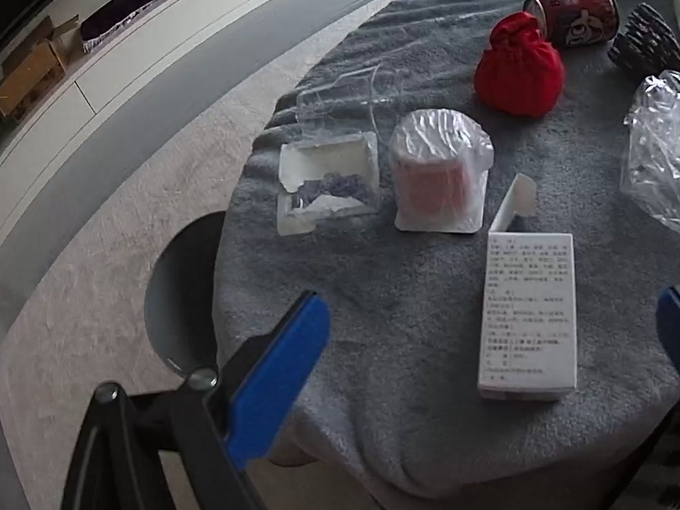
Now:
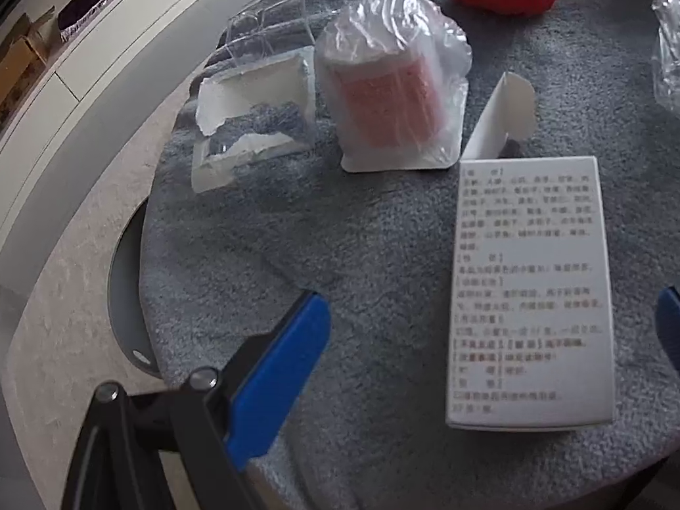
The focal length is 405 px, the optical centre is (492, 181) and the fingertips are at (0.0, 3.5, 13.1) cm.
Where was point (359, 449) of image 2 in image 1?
[407, 419]
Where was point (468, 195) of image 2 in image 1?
[493, 254]
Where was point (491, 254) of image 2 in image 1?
[507, 290]
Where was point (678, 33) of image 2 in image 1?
[642, 139]
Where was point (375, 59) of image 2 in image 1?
[435, 162]
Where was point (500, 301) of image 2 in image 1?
[511, 317]
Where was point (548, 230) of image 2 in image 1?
[540, 277]
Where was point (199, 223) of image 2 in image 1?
[277, 257]
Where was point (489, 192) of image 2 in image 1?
[506, 253]
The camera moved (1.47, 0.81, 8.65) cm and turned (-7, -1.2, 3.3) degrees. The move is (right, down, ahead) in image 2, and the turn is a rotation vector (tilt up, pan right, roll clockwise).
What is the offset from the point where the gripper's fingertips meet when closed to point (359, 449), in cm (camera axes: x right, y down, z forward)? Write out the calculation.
Match in image 1: (407, 419)
Lens distortion: too large to triangulate
Depth ≈ 12.4 cm
Right of the camera ≈ -5.1 cm
Down from the camera ≈ 10.3 cm
Offset = (right, down, depth) − fingertips = (-5.1, 10.3, 12.4) − (0.0, 3.5, 13.1) = (-5.1, 6.8, -0.7) cm
Between the fingers? no
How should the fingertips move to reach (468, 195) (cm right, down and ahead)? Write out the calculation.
Match in image 1: (493, 254)
Lens distortion: small
Corrected for the turn = (493, 254) rotated by (7, 1.2, -3.3) degrees = (504, 203)
Disparity in x = 504 − 468 = 36 px
Pixels from centre = 504 − 492 = 12 px
Depth = (focal length × move right − pixels from centre × move ahead) / disparity = (405 × 1.47 − 12 × 8.65) / 36 = (595.35 − 103.8) / 36 = 491.55 / 36 = 13.7 cm
Right of the camera = (x − centre x) × depth / focal length = (468 − 492) × 13.7 / 405 = -0.8 cm
Down from the camera = (y − centre y) × depth / focal length = (195 − 181) × 13.7 / 405 = 0.5 cm
Offset = (right, down, depth) − fingertips = (-0.8, 0.5, 13.7) − (0.0, 3.5, 13.1) = (-0.8, -3.0, 0.6) cm
Between the fingers? no
